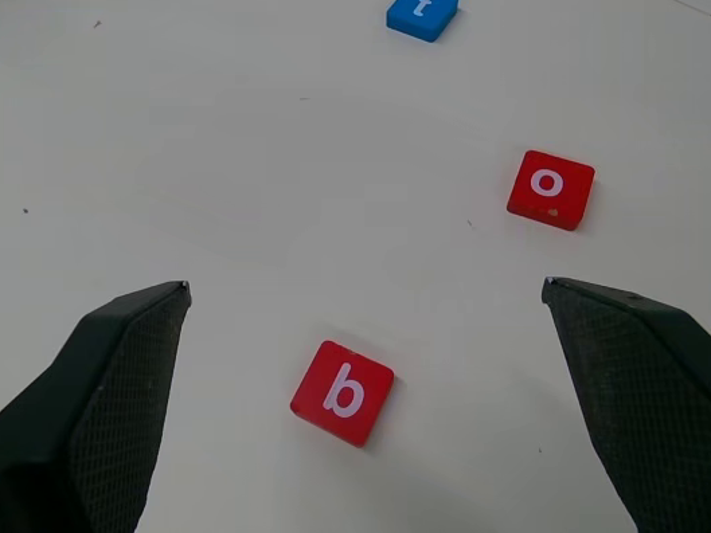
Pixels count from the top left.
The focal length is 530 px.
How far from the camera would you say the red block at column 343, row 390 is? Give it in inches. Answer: That's 7.7 in.
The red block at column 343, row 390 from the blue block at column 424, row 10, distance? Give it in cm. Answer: Best guess: 20.7 cm.
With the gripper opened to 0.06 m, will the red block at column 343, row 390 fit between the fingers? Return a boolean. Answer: true
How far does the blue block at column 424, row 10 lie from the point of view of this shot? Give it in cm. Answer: Somewhere near 28.4 cm.
